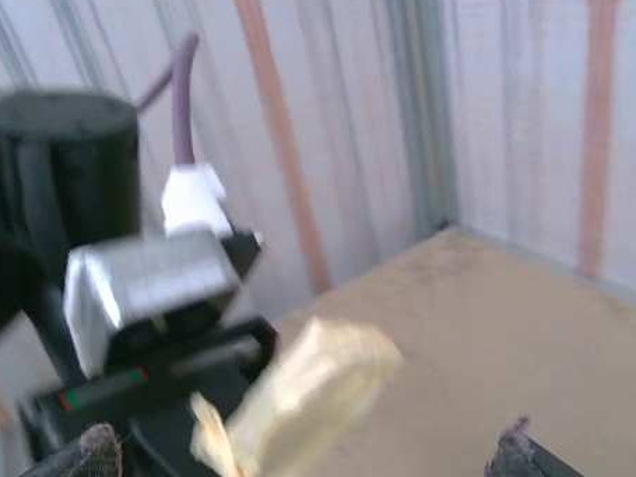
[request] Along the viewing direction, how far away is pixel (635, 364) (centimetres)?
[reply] It's about 60.7 centimetres away.
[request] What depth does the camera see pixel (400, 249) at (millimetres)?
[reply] Approximately 1020 millimetres.
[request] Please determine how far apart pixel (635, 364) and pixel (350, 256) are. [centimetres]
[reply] Roughly 47.6 centimetres in a straight line.
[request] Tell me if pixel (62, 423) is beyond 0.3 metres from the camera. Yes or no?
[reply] No.
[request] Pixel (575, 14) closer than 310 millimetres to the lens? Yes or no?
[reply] No.
